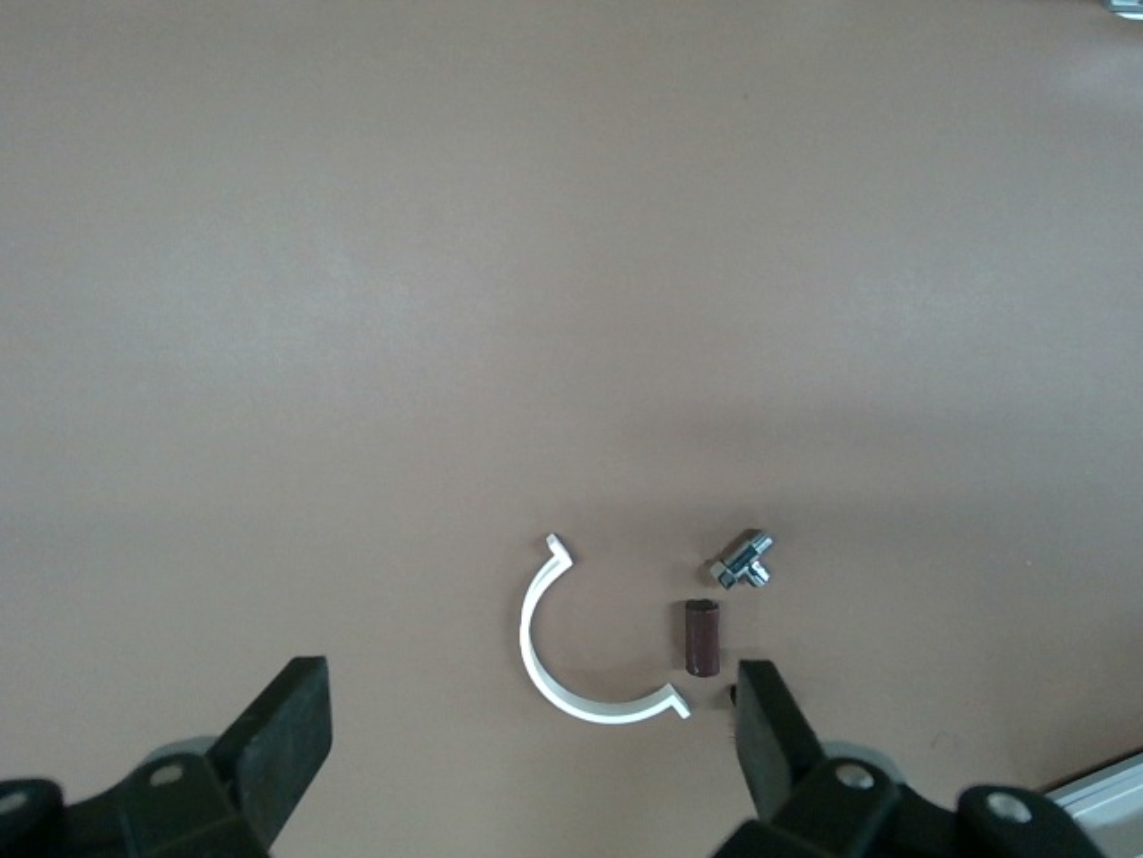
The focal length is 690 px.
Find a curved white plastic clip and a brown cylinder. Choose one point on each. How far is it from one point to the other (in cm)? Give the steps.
Curved white plastic clip: at (600, 714), depth ≈ 60.8 cm
Brown cylinder: at (700, 608), depth ≈ 60.0 cm
Offset across the image ≈ 12.8 cm
Depth offset = 60.8 - 60.0 = 0.8 cm
Total distance = √(offset across the image² + depth offset²) = √(12.8² + 0.8²) = 12.8 cm
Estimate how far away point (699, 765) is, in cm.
63.4
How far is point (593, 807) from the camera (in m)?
0.634
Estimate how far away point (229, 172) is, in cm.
55.9
